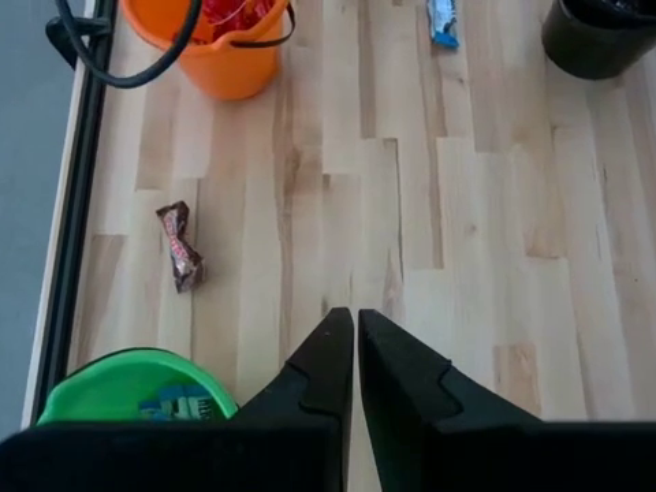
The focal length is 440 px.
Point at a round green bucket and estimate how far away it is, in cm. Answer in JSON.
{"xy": [134, 397], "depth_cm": 40.5}
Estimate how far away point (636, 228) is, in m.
0.471
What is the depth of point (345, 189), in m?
0.501
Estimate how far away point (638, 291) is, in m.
0.455
